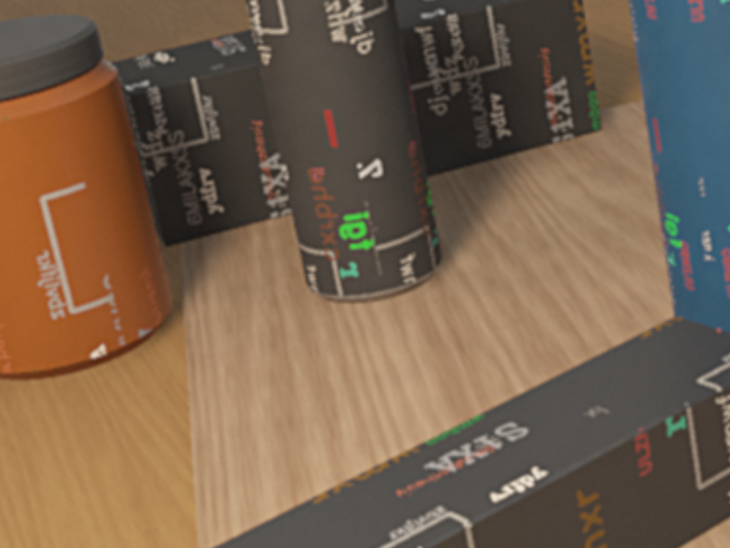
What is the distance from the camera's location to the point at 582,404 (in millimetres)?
468

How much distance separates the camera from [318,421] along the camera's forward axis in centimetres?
58.1

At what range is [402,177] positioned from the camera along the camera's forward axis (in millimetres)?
655

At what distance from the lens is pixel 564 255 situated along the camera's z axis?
67.7 cm

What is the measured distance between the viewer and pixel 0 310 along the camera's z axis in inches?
25.51

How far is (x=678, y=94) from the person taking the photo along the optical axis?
1.687 feet

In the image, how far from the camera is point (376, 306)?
0.67m

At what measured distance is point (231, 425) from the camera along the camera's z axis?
1.940ft

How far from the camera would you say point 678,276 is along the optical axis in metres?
0.55
